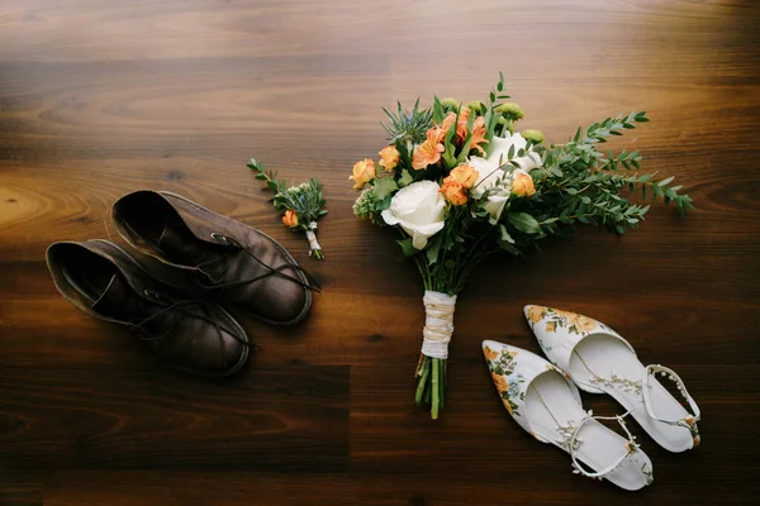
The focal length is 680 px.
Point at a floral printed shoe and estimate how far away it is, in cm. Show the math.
Position in the image: (616, 373)
Edge pixels: (526, 306), (698, 438)
Size in pixels = √((698 − 526)² + (438 − 306)²) = 217 px
Actual size ≈ 25.6 cm
Distance from the camera = focal length × actual size / size in pixels = 680 × 25.6 / 217 = 80.2 cm
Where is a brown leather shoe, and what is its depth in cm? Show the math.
Position in the image: (147, 306)
Edge pixels: (48, 248), (243, 362)
Size in pixels = √((243 − 48)² + (362 − 248)²) = 226 px
Actual size ≈ 27.0 cm
Distance from the camera = focal length × actual size / size in pixels = 680 × 27.0 / 226 = 81.2 cm
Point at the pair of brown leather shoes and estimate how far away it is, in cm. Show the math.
Position in the image: (183, 280)
Edge pixels: (46, 254), (309, 305)
Size in pixels = √((309 − 46)² + (305 − 254)²) = 268 px
Actual size ≈ 32.1 cm
Distance from the camera = focal length × actual size / size in pixels = 680 × 32.1 / 268 = 81.4 cm
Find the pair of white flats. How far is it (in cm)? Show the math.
Position in the image: (594, 375)
Edge pixels: (483, 342), (683, 450)
Size in pixels = √((683 − 483)² + (450 − 342)²) = 227 px
Actual size ≈ 26.8 cm
Distance from the camera = focal length × actual size / size in pixels = 680 × 26.8 / 227 = 80.3 cm
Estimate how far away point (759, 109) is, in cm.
85.3
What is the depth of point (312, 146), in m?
0.86
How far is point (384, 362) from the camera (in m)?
0.83
